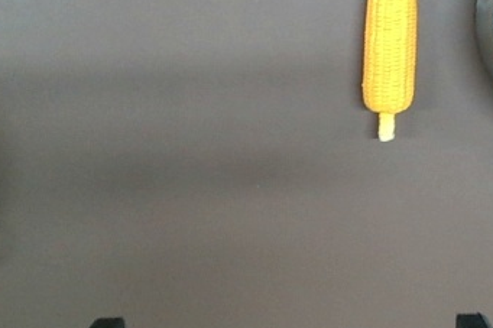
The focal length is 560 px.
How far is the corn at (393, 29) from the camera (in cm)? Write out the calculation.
Actual size ~ 4.7 cm
Edge pixels: (366, 28), (417, 30)
Size in the image = sqrt((417 - 366)**2 + (30 - 28)**2) = 51 px
Distance from the camera = focal length * actual size / size in the image = 560 * 4.7 / 51 = 51.6 cm
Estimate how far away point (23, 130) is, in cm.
59.0
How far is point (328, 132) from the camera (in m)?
0.580
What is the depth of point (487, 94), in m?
0.566
